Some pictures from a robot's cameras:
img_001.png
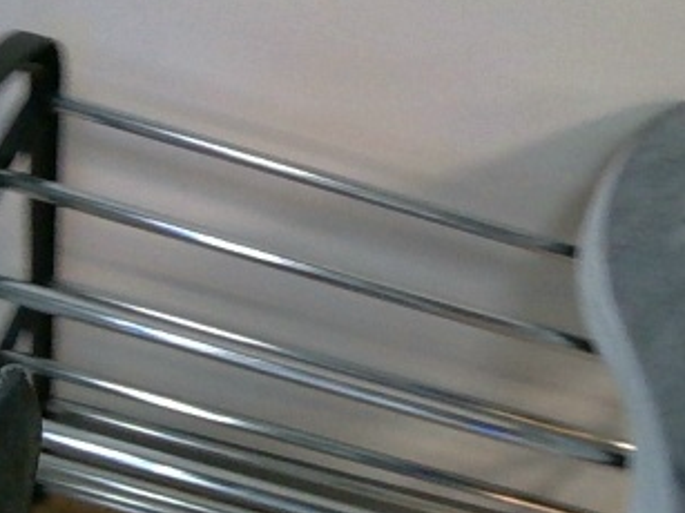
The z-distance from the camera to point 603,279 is 39.2cm.
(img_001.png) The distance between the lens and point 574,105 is 42.7cm.
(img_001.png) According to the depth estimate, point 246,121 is 45.3cm from the camera.
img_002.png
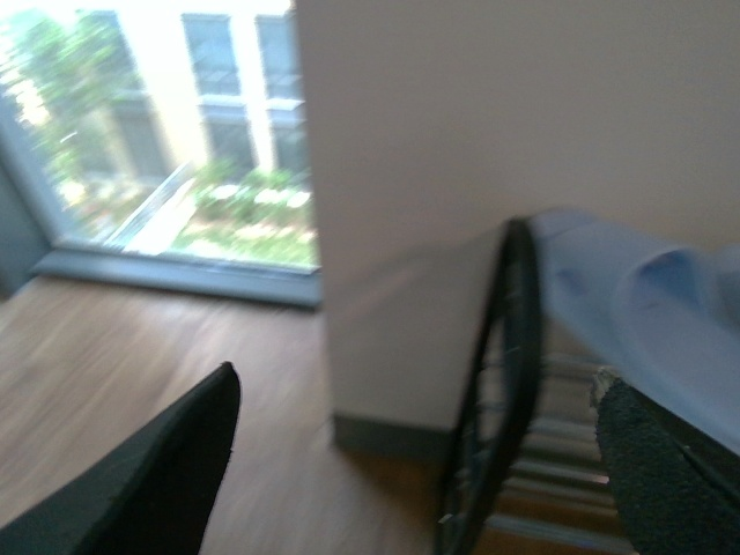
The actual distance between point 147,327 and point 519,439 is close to 91.1cm.
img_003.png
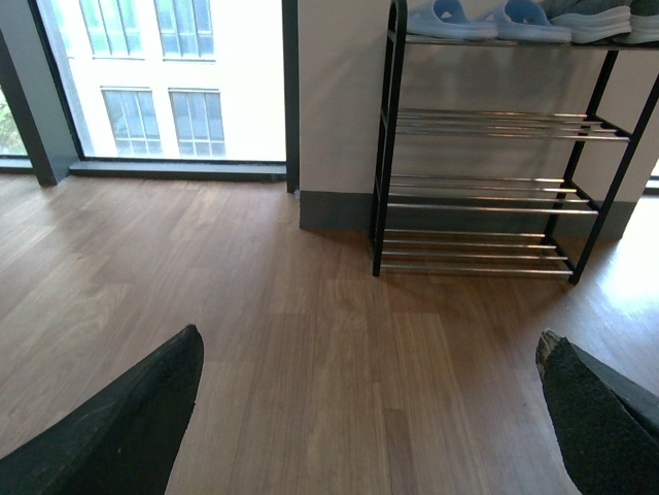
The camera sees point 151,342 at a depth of 78.9cm.
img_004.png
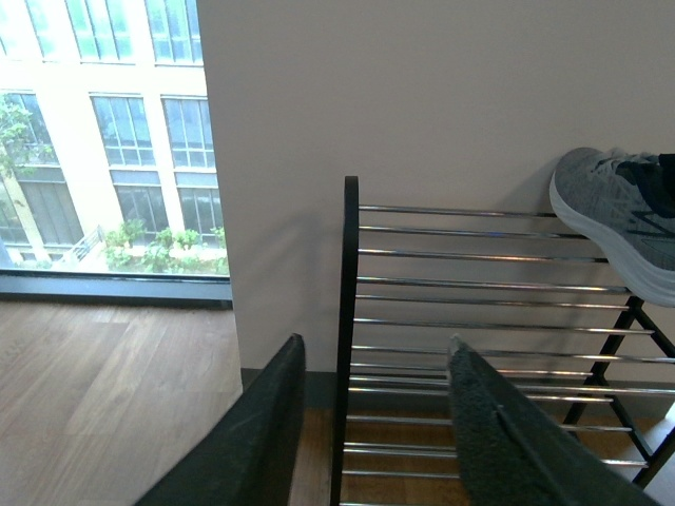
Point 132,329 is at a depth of 104.7cm.
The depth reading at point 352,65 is 50.3cm.
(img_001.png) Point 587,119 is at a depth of 43.1cm.
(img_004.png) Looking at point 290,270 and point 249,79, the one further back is point 290,270.
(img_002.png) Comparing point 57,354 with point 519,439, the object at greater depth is point 57,354.
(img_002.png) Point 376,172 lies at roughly 42.9cm from the camera.
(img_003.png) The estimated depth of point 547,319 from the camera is 85.6cm.
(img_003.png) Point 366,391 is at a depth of 70.0cm.
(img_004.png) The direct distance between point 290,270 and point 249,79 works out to 28.6cm.
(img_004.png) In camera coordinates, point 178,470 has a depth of 6.0cm.
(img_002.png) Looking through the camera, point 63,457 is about 79.2cm away.
